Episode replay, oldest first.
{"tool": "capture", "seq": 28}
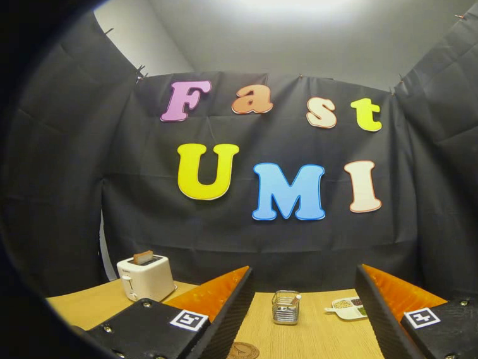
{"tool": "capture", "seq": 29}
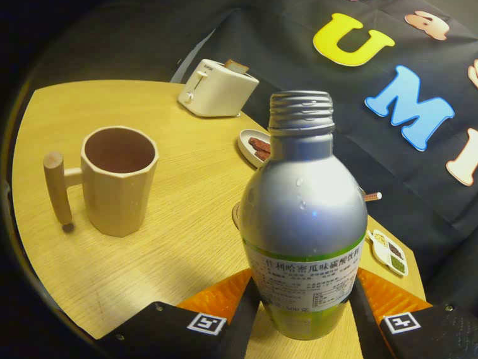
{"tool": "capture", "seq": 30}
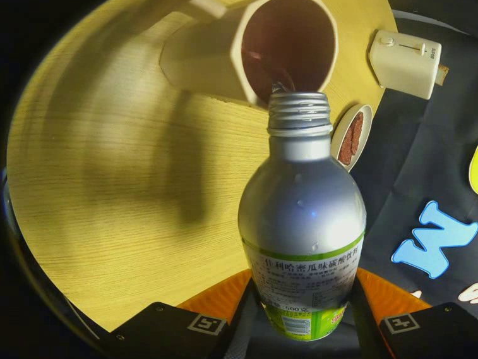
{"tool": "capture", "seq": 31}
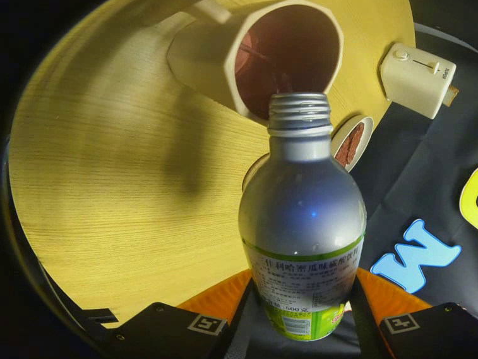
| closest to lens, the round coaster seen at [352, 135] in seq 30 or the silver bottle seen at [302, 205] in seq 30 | the silver bottle |
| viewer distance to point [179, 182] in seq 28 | 1035 mm |
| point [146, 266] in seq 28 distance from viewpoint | 590 mm |
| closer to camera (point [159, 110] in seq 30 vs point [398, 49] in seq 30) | point [159, 110] in seq 30 |
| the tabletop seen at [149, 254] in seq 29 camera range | 227 mm |
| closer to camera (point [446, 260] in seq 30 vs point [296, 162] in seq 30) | point [296, 162] in seq 30 |
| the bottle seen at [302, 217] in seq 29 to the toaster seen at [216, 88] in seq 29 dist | 606 mm |
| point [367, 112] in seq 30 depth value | 468 mm |
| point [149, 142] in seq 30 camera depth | 206 mm |
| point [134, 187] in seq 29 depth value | 196 mm |
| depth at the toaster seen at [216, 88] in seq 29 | 573 mm |
